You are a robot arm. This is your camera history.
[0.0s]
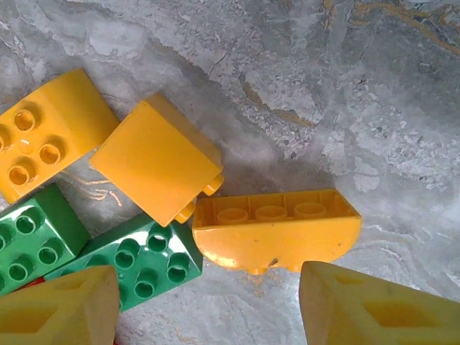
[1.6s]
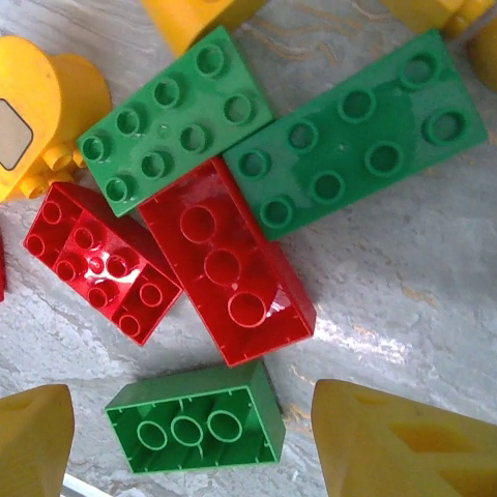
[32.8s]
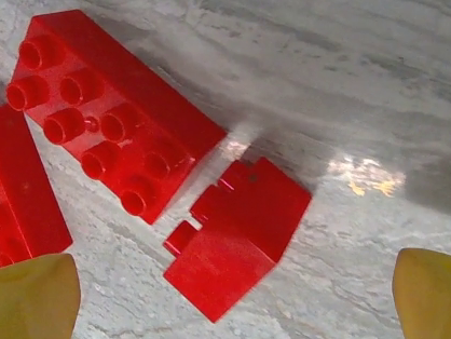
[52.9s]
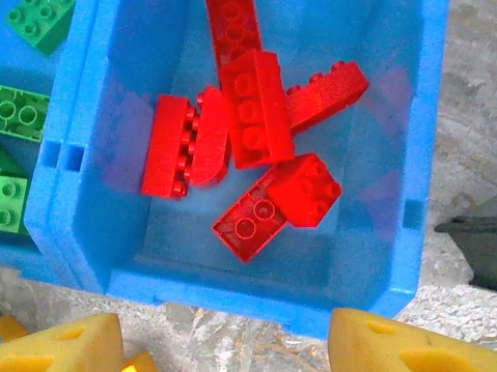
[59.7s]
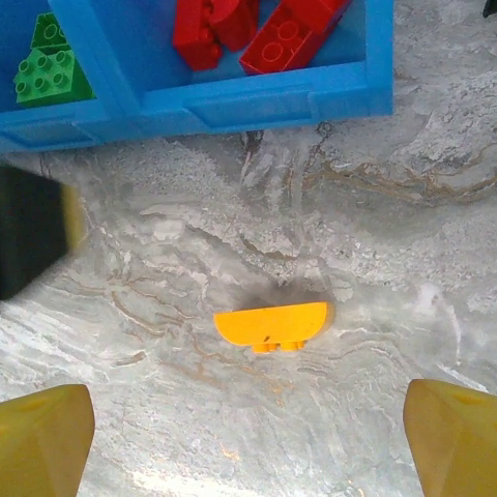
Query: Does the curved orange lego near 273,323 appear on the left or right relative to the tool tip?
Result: Right
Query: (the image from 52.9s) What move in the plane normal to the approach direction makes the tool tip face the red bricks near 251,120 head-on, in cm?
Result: Right by 1.7 centimetres; up by 0.2 centimetres
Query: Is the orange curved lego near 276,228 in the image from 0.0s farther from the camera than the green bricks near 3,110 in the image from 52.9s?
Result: No
